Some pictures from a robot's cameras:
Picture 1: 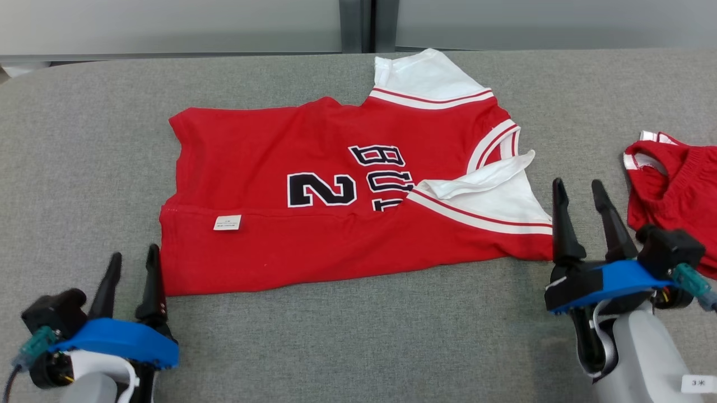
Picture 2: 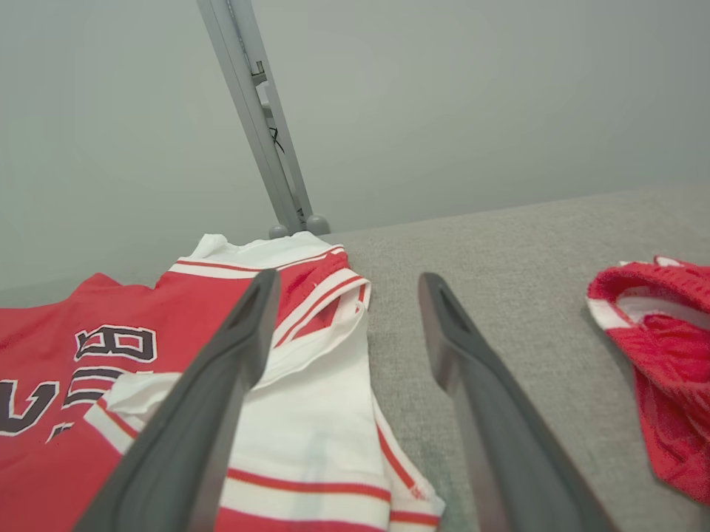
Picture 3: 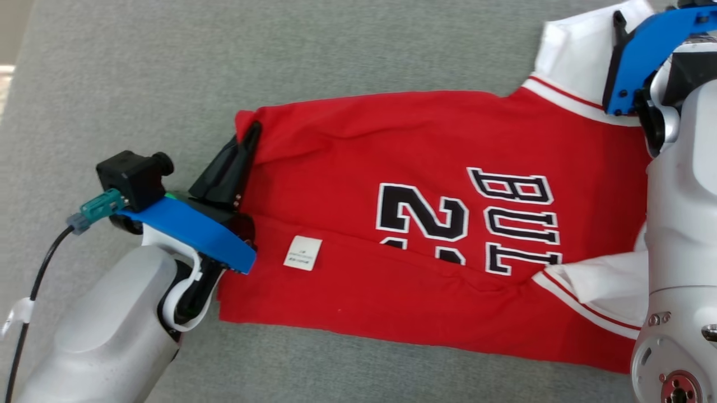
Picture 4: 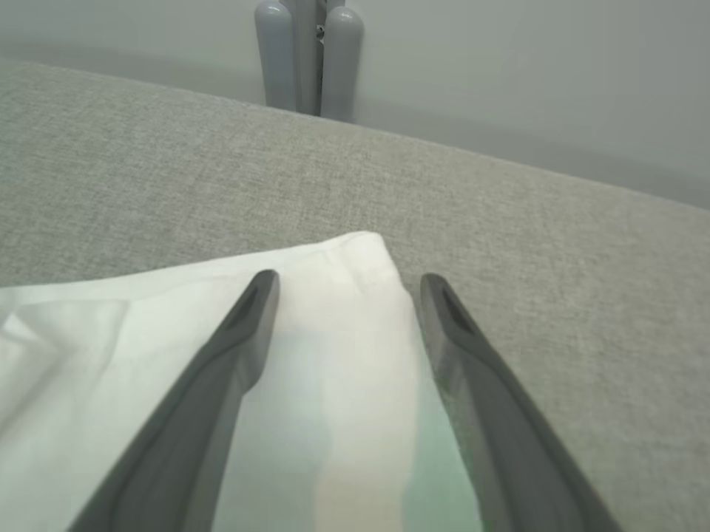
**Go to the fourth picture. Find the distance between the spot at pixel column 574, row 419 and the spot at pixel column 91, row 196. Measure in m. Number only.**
0.194

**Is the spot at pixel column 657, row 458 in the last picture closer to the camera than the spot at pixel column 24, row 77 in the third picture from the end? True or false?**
true

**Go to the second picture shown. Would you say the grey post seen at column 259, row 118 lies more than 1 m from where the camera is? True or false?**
false

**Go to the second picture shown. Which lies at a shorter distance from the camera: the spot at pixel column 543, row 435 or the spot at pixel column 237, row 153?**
spot at pixel column 543, row 435

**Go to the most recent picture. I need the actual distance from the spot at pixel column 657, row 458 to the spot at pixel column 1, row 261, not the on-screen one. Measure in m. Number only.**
0.231

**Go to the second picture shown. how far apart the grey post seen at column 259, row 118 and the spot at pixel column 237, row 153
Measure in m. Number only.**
0.069

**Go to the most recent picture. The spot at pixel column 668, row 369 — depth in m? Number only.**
0.135

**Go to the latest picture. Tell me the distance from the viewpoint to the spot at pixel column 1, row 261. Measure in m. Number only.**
0.121

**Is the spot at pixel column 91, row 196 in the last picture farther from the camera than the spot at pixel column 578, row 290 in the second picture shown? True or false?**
false

